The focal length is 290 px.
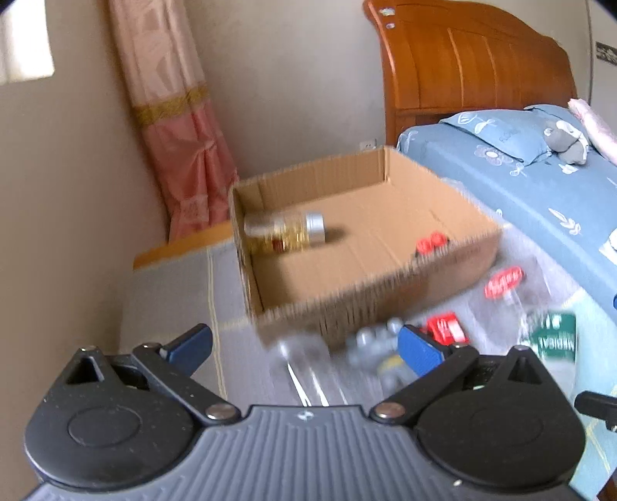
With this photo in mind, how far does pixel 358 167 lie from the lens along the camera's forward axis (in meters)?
0.42

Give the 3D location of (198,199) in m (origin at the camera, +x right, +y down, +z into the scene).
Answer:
(-0.313, -0.176, 0.792)

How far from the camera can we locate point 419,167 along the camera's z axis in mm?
350

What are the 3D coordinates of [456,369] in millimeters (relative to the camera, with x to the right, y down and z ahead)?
(48, 35, 77)

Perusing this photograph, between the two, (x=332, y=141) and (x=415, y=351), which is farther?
(x=332, y=141)

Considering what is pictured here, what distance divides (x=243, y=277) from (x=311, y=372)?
0.342 feet

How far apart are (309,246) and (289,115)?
92.2 centimetres

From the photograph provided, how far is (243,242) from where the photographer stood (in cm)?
29.5

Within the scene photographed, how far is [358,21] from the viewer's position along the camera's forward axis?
862mm

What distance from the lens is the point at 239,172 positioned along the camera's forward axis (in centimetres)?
114.8

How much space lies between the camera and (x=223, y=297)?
328 mm

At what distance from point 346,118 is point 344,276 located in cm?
105.5

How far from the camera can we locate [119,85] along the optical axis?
555 millimetres

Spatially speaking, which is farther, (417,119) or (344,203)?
(417,119)

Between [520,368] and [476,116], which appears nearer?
[520,368]

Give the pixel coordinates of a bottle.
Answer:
(285, 233)

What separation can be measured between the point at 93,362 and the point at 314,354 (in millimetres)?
198

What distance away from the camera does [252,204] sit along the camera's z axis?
0.41 metres
